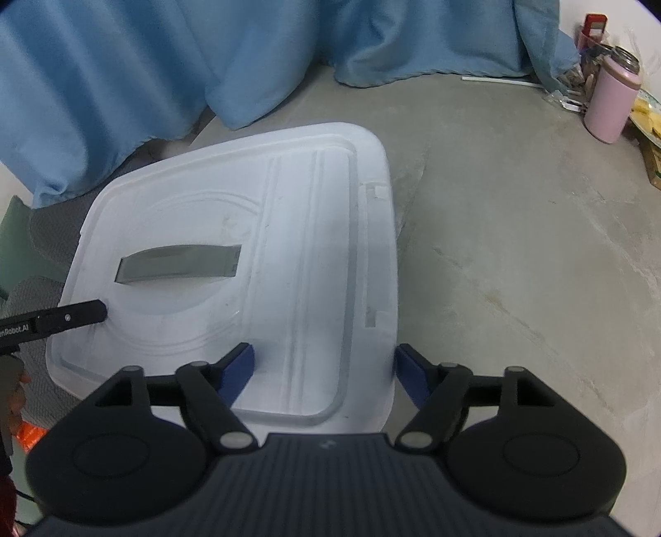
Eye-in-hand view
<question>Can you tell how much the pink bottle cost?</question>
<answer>No, I can't tell its price from the photo.</answer>
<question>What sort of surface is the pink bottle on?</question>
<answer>A smooth grey surface</answer>
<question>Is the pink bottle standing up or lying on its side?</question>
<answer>The pink bottle is standing upright.</answer>
<question>Please determine how far apart the point at [193, 245] and the grey handle strip at [178, 264] are.</question>
<answer>Around 0.016 m</answer>
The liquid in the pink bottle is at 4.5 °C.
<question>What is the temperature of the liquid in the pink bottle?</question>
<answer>4.5 °C</answer>
